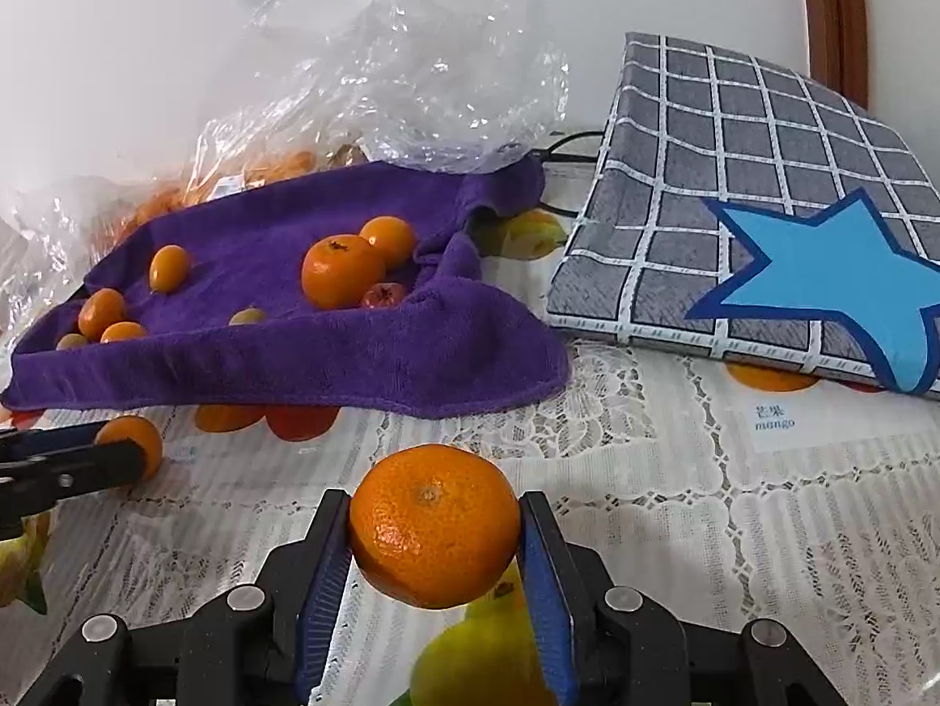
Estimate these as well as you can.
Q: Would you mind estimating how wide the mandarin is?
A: 3.8 cm
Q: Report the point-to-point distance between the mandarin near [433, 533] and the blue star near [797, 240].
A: 22.6 cm
